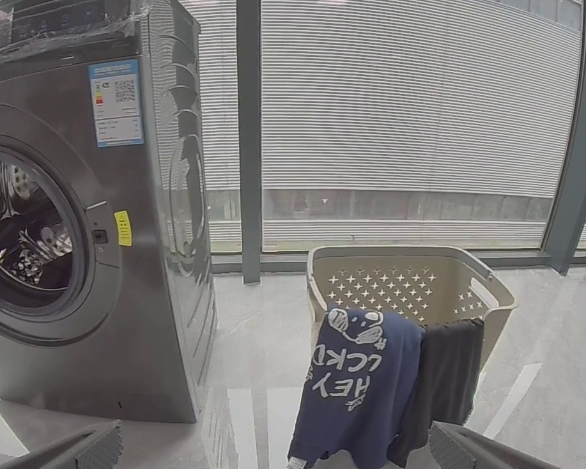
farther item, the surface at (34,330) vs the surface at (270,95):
The surface at (270,95).
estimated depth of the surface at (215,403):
71.3 cm.
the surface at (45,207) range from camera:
55.4 cm.
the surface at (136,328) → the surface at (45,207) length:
31.4 cm.
